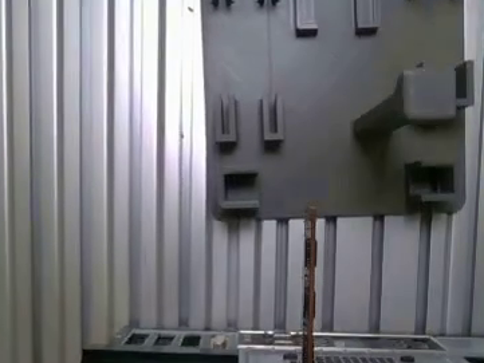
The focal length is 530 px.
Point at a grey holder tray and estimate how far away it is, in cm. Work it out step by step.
Position in the image: (339, 75)
Edges: (205, 78), (471, 69)
Size in the image = √((471 − 205)² + (78 − 69)²) = 266 px
True size ≈ 19.8 cm
Distance = focal length × true size ÷ size in the image = 530 × 19.8 ÷ 266 = 39.5 cm
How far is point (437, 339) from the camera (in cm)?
43.5
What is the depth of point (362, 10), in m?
0.404
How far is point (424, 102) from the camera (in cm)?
28.3
